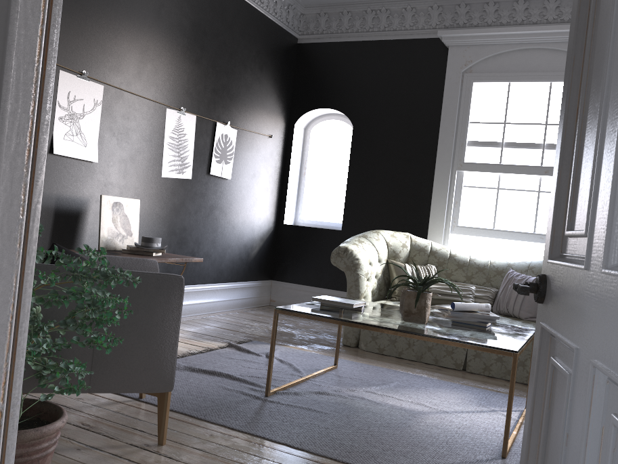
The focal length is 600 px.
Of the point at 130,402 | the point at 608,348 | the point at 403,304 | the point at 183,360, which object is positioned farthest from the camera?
the point at 183,360

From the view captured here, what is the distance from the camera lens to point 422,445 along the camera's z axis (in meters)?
3.16

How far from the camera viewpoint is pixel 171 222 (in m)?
5.99

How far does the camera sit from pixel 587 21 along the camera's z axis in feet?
4.99

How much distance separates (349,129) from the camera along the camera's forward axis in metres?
7.90

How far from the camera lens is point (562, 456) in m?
1.20

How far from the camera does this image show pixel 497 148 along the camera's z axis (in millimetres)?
6649

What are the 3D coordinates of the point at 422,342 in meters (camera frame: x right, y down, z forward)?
(1.01, 0.98, 5.34)

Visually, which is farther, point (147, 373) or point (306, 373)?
point (306, 373)

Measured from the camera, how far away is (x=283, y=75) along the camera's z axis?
25.1ft

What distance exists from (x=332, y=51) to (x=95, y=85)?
3598 millimetres

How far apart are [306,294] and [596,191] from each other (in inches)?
259

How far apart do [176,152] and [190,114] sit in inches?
17.1

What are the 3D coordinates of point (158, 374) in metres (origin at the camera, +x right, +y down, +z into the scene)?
(-0.68, 0.65, 2.72)

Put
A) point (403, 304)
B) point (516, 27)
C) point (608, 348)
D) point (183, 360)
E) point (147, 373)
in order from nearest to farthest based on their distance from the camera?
1. point (608, 348)
2. point (147, 373)
3. point (403, 304)
4. point (183, 360)
5. point (516, 27)

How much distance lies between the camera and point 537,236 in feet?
21.2

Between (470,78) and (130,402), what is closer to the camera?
(130,402)

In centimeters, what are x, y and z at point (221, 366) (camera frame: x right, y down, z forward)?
(-64, 98, 436)

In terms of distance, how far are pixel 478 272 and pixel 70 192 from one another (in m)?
3.93

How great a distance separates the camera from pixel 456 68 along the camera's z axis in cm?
683

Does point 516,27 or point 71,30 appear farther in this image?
point 516,27

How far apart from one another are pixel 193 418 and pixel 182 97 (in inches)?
144

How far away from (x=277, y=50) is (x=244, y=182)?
175 cm
